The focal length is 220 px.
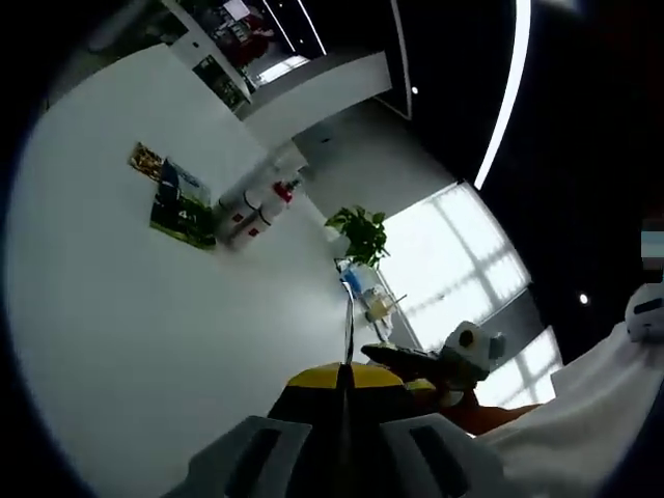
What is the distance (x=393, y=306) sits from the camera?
3.571 feet

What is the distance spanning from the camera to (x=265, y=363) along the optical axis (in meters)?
0.26

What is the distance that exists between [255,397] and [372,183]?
2876mm

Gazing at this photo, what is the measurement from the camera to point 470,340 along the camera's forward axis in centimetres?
23.9

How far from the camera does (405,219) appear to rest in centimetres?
264.6

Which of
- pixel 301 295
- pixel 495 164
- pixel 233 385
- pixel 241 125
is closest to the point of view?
pixel 233 385

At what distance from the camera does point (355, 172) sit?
2.84m

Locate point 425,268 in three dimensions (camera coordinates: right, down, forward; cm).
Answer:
(99.2, 6.1, 246.2)

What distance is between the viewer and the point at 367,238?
3.940 feet

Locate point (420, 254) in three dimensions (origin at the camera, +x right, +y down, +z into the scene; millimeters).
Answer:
(942, -100, 2509)

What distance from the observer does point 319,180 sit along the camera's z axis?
2.93 m

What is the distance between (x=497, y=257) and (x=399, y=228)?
132.7 cm

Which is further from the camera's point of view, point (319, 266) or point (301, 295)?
point (319, 266)

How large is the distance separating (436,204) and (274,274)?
265.5 cm

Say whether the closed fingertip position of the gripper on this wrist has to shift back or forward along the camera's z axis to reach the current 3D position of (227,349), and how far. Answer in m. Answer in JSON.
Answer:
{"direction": "forward", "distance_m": 0.087}

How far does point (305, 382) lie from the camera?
0.294 ft

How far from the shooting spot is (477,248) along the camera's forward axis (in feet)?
7.63

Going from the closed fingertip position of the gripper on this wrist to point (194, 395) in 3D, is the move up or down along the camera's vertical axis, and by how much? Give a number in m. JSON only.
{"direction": "down", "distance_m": 0.067}

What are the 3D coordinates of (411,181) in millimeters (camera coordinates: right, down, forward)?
(918, -1083, 2658)

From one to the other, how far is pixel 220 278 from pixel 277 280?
0.547ft

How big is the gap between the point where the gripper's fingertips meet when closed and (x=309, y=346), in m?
0.30

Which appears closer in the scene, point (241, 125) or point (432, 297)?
point (241, 125)

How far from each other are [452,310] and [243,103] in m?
3.33

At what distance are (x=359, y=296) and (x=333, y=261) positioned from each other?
0.22 meters

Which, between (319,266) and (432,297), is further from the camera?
(432,297)

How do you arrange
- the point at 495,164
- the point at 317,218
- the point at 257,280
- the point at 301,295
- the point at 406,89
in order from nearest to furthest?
the point at 257,280
the point at 301,295
the point at 317,218
the point at 495,164
the point at 406,89

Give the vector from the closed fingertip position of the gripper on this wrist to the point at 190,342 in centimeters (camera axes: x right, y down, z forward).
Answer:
(-14.6, 2.8, 4.3)
